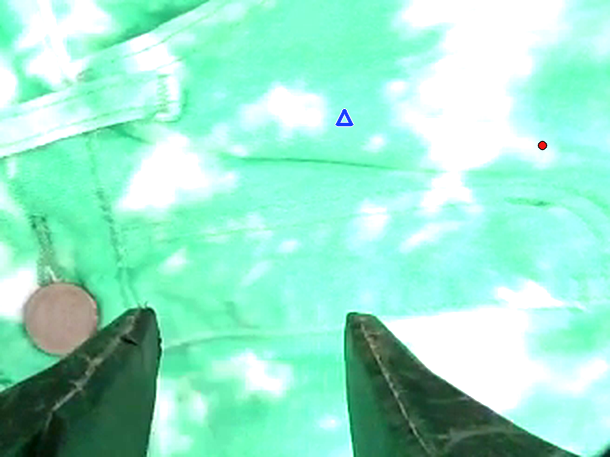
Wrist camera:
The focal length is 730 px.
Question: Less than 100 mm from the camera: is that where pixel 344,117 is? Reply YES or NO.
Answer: NO

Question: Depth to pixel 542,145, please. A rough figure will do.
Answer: 206 mm

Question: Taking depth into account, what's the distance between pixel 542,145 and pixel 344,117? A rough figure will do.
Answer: 59 mm

